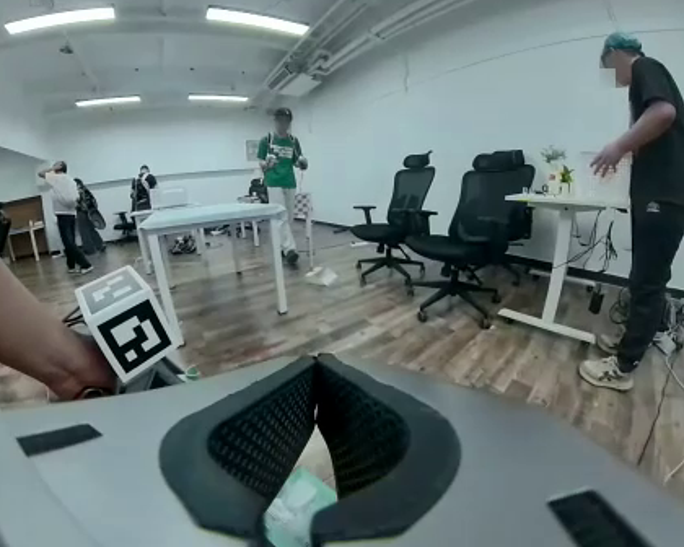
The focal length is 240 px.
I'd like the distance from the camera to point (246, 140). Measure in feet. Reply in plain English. Point (246, 140) has a depth from the camera of 16.1ft.
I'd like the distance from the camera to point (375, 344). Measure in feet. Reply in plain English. Point (375, 344) has a depth from the camera of 4.3ft.
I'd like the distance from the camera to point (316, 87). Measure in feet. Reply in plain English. Point (316, 87) has a depth from the camera of 12.7ft.
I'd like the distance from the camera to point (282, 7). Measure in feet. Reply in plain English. Point (282, 7) has a depth from the camera of 6.8ft.
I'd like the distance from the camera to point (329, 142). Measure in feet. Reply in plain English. Point (329, 142) has a depth from the camera of 13.2ft.
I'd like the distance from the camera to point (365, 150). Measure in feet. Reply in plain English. Point (365, 150) has a depth from the camera of 11.2ft.
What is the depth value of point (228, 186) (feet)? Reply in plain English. The z-distance from the camera to point (228, 186) is 16.4ft.
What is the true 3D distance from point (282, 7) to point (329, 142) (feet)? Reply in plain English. The distance separating point (282, 7) and point (329, 142) is roughly 7.7ft.
